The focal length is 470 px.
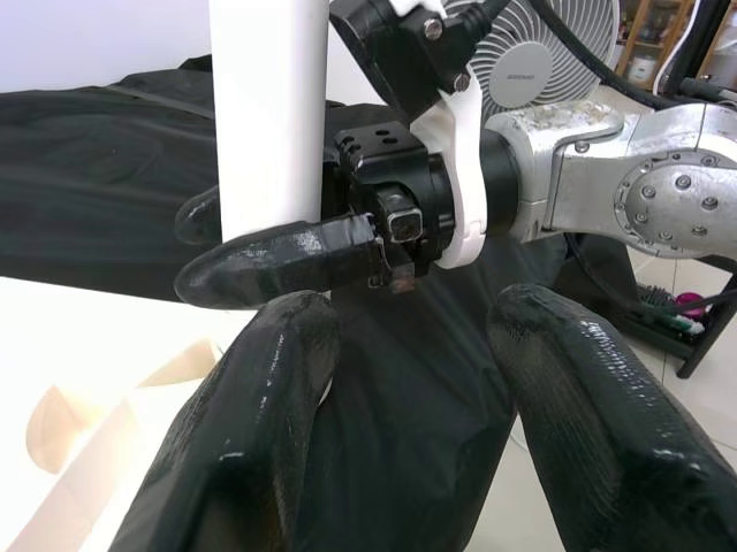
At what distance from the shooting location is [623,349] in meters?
0.069

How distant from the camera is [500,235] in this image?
0.736ft

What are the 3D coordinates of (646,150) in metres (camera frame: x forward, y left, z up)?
(0.189, -0.110, 0.049)

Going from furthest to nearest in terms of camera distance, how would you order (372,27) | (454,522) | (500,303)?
(454,522), (372,27), (500,303)

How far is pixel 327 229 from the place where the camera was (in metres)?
0.176

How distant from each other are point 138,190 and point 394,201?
0.333 metres

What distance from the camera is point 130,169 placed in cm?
45.6

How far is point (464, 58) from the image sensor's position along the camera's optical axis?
0.516 ft

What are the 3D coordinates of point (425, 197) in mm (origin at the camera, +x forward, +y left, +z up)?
(184, -19, 29)

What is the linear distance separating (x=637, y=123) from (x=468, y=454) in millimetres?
176

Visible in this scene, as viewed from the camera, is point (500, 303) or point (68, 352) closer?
point (500, 303)

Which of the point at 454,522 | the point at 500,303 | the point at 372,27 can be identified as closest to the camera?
the point at 500,303

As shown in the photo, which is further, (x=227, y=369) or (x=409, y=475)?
(x=409, y=475)

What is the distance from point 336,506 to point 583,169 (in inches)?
7.16

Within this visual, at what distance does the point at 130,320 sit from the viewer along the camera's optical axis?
0.754 ft

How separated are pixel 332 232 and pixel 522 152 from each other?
91mm

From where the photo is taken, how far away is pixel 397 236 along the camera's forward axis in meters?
0.176

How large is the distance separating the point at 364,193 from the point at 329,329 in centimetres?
9.8

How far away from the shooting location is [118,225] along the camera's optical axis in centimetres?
36.8

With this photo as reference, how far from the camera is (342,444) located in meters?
0.230

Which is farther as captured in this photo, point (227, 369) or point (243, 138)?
point (243, 138)

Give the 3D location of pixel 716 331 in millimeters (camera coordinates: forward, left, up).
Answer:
(1002, -735, -135)

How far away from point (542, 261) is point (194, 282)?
0.949 feet
